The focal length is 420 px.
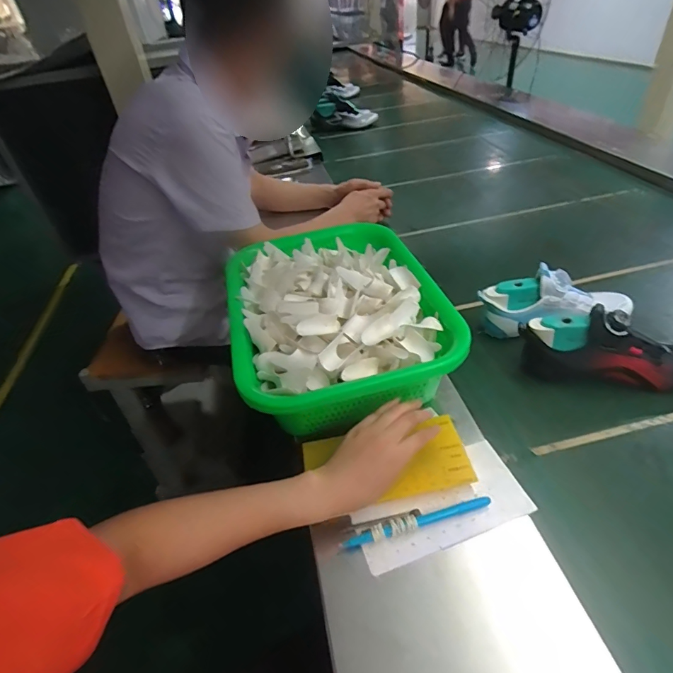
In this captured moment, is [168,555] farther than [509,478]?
No

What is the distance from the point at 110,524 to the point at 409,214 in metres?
1.275

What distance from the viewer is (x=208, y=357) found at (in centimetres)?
102.6

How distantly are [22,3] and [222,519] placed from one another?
1.437 m

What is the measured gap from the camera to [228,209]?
34.01 inches

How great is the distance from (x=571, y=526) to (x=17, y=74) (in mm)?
1539

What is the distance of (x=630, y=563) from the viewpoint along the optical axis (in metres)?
0.446

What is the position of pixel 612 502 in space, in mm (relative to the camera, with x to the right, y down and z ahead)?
(325, 195, 492)

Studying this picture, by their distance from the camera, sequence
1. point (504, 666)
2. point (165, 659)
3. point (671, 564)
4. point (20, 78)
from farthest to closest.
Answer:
point (20, 78) > point (165, 659) > point (671, 564) > point (504, 666)

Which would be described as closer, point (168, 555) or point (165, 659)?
point (168, 555)

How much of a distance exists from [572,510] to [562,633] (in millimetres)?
144

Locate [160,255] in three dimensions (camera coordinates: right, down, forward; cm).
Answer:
(-37.1, -17.0, 87.6)

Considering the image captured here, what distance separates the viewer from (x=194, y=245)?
0.877 metres

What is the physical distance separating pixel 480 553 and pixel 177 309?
76.4 cm

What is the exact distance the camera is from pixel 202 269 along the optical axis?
2.971 feet

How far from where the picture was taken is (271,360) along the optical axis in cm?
52.9

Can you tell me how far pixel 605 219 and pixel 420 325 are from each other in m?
0.749

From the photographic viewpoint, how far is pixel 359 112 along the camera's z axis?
1.796 metres

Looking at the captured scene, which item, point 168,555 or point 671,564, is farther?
point 671,564

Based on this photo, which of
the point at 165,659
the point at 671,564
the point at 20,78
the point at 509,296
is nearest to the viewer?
the point at 671,564

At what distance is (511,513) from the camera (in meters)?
0.455

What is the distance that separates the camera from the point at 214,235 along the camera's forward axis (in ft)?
2.874

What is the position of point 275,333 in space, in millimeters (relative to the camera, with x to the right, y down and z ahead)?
(-82, -4, 557)
